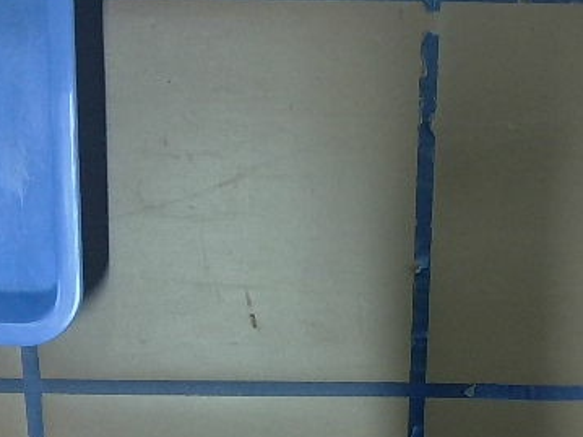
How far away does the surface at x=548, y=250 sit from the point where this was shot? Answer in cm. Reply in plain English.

By my estimate, the surface at x=548, y=250 is 44.0 centimetres from the camera.

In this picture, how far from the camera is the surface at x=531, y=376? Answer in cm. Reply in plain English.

The distance from the camera to the surface at x=531, y=376 comes out to 45.6 centimetres.

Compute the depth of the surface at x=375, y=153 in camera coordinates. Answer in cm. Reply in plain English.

The camera sees the surface at x=375, y=153 at a depth of 43.8 centimetres.

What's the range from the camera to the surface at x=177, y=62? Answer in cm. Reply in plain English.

The surface at x=177, y=62 appears at a camera distance of 43.7 centimetres.

